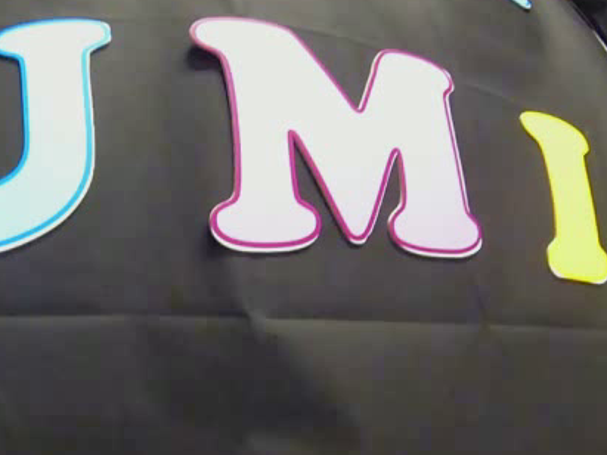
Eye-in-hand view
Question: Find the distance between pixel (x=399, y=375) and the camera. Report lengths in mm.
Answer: approx. 518 mm

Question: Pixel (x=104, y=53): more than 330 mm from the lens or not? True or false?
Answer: true

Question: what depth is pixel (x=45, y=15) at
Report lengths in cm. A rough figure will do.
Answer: approx. 45 cm

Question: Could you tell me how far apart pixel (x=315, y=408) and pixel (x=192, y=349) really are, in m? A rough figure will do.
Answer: approx. 0.15 m

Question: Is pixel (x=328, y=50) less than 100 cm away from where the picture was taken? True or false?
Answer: true

